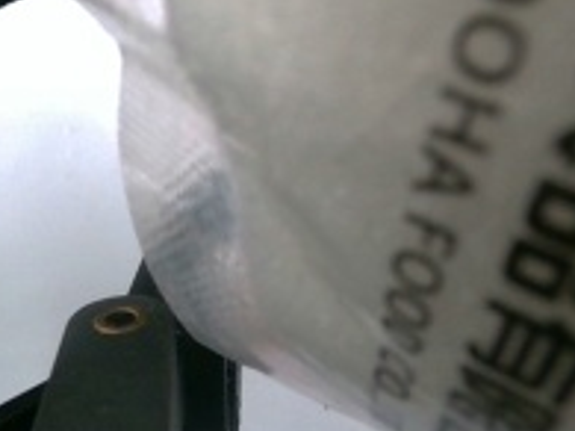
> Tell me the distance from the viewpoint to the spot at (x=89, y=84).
30.5 cm
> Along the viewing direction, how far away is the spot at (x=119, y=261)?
24.3 cm
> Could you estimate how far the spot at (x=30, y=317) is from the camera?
23.5 cm
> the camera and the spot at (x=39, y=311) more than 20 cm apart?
yes
